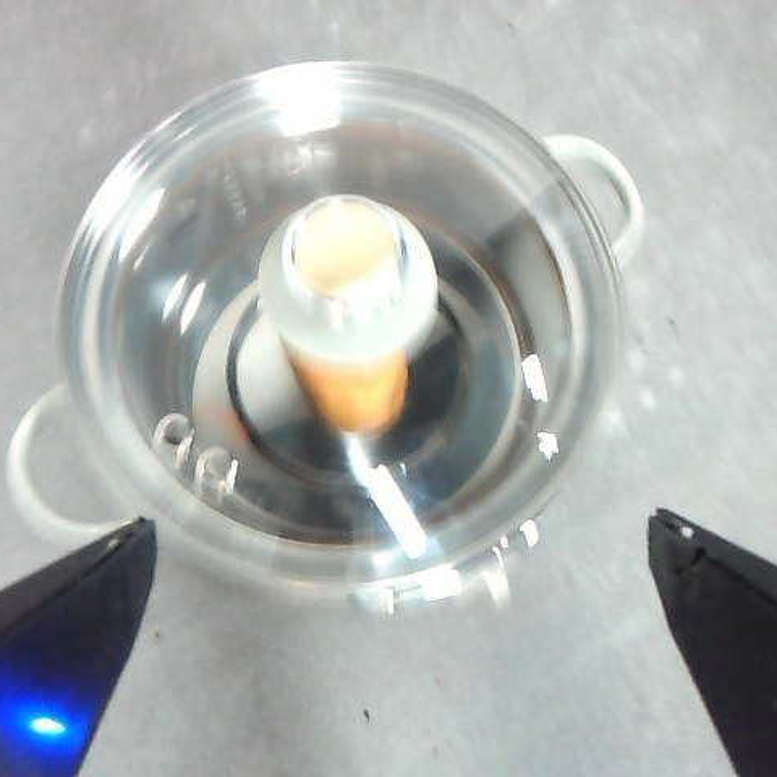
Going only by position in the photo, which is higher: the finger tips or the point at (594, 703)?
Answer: the finger tips
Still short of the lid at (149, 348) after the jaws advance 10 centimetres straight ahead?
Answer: yes
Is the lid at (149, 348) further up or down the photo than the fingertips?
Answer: up
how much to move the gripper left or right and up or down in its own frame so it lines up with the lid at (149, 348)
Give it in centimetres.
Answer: 11.9 centimetres to the left / 3.1 centimetres down
